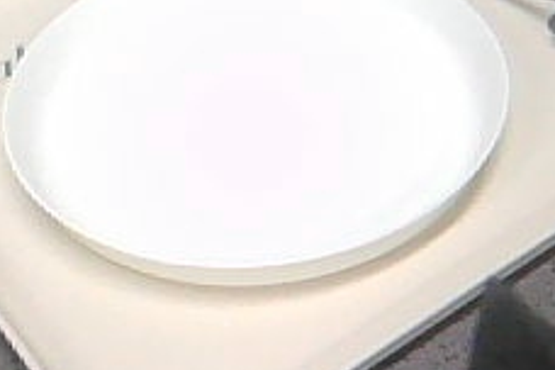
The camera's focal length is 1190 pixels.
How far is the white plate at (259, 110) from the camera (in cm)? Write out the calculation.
Physical size ≈ 18.0 cm
Opposite edges: (6, 114), (505, 114)
Size in the image = 505 − 6 = 499 px
Distance from the camera = focal length × physical size / size in the image = 1190 × 18.0 / 499 = 42.9 cm
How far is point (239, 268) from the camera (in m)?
0.373
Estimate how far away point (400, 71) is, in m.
0.457
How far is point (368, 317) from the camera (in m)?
0.373
